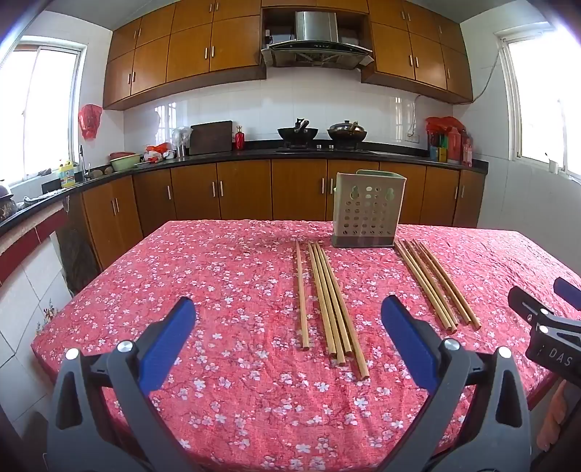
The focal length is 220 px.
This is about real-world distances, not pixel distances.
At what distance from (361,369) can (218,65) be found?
6.470ft

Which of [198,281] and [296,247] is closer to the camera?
[198,281]

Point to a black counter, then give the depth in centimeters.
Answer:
[291,153], 145.7 centimeters

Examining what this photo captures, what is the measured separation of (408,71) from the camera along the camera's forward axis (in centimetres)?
130.0

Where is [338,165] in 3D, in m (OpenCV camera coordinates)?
(0.339, -0.494, 1.461)

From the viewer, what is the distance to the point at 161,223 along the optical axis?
1.63m

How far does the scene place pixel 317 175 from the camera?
1.49 meters

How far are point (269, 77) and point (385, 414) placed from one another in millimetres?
2262

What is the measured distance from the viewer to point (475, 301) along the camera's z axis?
0.25 metres

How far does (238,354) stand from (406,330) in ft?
0.59

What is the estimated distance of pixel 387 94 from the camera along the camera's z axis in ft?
5.61

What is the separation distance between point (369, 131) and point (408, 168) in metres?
0.66

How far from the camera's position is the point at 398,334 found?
0.281 ft

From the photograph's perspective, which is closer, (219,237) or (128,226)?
(219,237)

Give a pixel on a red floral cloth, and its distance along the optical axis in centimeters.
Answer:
(218, 290), 30.4 centimeters

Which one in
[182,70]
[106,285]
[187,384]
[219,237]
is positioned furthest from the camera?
[182,70]

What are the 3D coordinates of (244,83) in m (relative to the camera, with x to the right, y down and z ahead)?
(-0.427, -1.439, 1.695)

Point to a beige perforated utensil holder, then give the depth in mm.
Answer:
[368, 211], 402 mm

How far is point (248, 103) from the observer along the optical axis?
1775 millimetres

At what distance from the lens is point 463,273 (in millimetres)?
318
